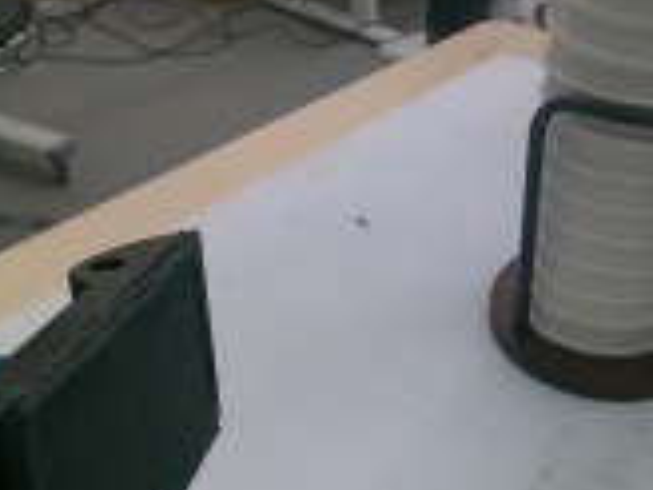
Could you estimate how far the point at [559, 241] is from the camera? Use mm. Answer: 341
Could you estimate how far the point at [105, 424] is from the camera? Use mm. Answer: 75
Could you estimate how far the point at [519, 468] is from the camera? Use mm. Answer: 326
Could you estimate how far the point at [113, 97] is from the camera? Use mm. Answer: 2126
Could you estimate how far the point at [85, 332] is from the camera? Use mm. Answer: 74
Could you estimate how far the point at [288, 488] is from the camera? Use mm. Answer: 327
